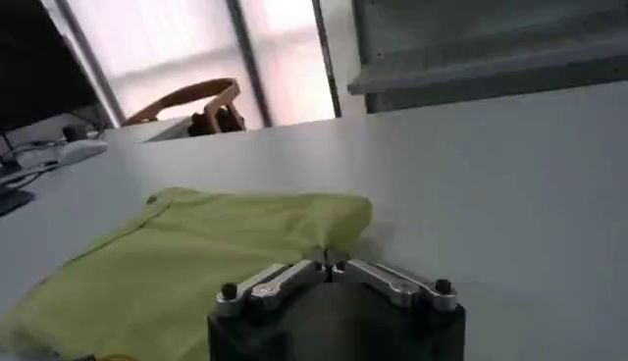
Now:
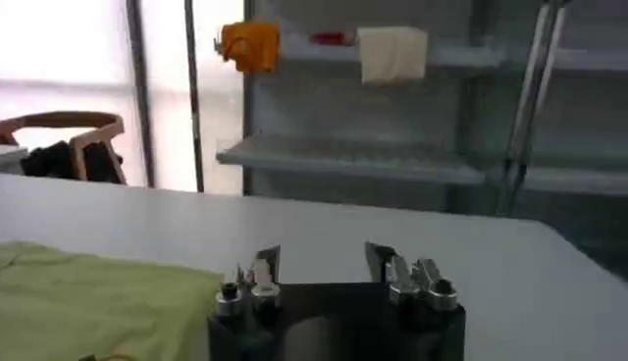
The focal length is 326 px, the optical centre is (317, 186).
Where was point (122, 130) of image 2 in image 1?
[238, 91]
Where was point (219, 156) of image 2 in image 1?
[349, 87]
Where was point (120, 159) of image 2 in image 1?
[241, 117]
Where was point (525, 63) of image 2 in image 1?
out of view
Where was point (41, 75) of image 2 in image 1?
[161, 58]
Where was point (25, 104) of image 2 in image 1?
[155, 89]
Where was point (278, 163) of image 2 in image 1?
[418, 80]
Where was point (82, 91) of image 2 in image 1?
[196, 64]
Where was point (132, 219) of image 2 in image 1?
[341, 147]
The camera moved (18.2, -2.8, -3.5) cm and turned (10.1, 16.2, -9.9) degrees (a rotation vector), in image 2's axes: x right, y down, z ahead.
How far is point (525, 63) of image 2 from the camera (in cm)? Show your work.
Match in image 1: out of view, so can't triangulate
Depth by eye ≈ 83.8 cm
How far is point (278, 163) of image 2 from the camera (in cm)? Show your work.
Match in image 1: (418, 80)
Lens distortion: small
Without the rotation = (418, 80) rotated by (-10.1, -16.2, 9.9) degrees = (332, 154)
Parallax in x = 332 - 278 = 54 px
Pixels from centre = 332 - 317 = 15 px
Depth = (focal length × move right - pixels from centre × move ahead) / parallax = (326 × 18.2 - 15 × (-3.5)) / 54 = (5933.2 - (-52.5)) / 54 = 5985.7 / 54 = 110.8 cm
